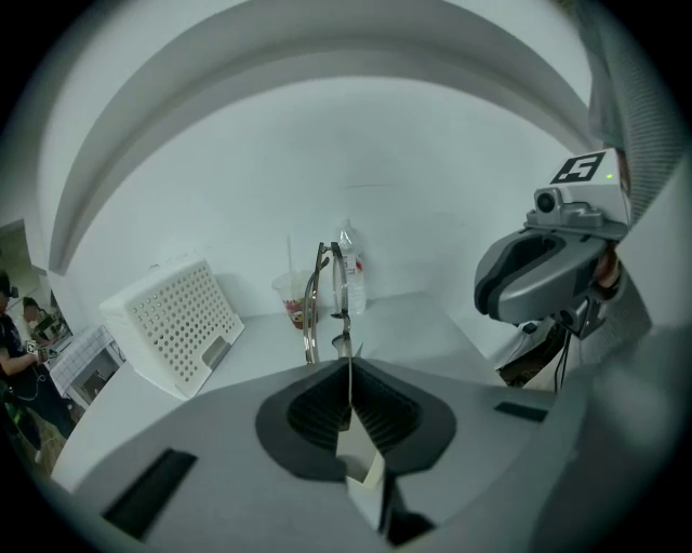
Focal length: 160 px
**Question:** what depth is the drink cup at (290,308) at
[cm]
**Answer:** That's 35.1 cm.

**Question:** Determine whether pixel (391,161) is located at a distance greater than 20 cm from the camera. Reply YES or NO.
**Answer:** YES

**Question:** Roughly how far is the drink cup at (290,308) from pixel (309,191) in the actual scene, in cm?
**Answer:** Around 26.6 cm.

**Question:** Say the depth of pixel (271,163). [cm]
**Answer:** Maybe 30.4 cm.

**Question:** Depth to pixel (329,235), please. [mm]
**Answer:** It's roughly 380 mm from the lens.

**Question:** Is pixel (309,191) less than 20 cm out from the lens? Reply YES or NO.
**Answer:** NO

